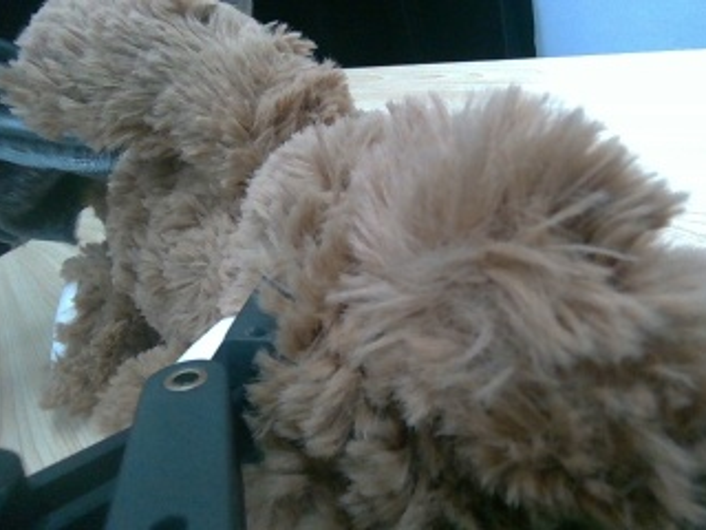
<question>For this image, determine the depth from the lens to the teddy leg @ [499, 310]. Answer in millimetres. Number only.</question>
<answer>66</answer>
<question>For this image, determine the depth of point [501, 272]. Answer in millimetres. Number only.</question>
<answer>67</answer>
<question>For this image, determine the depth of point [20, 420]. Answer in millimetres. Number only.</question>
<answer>271</answer>
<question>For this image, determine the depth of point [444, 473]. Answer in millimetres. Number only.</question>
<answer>68</answer>
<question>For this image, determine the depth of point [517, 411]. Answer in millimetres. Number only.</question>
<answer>63</answer>
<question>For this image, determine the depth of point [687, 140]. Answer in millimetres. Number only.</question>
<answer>263</answer>
